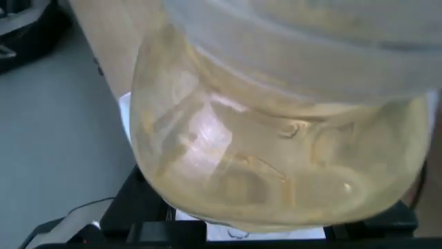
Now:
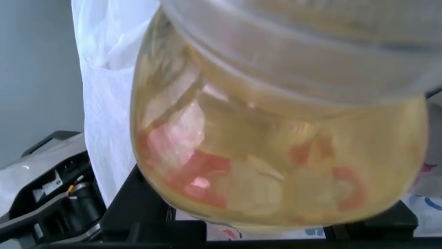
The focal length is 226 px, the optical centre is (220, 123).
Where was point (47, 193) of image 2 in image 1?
out of view
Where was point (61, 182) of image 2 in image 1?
out of view
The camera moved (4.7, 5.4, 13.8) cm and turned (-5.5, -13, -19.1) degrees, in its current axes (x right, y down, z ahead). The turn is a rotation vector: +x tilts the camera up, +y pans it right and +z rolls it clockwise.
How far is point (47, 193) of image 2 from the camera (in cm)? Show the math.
In image 1: out of view, so can't triangulate
Estimated depth ~ 68.8 cm
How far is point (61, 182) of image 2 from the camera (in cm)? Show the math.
In image 1: out of view, so can't triangulate
Estimated depth ~ 69.6 cm
